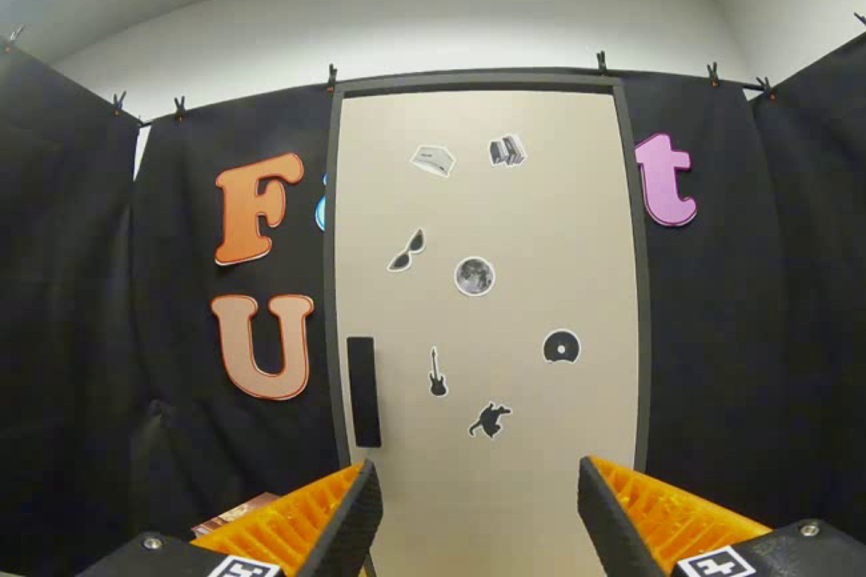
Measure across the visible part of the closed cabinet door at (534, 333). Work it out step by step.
Actual size ≈ 35.5 cm
Endpoints: (338, 337), (647, 332)
Apparent size = √((647 - 338)² + (337 - 332)²) = 309 px
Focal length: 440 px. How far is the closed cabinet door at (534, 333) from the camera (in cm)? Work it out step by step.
Distance = focal length · actual size / apparent size = 440 · 35.5 / 309 = 50.6 cm
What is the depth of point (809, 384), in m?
0.865
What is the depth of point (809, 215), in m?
0.886
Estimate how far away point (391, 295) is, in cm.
47.9
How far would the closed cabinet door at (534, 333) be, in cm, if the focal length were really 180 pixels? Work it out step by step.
Distance = focal length · actual size / apparent size = 180 · 35.5 / 309 = 20.7 cm
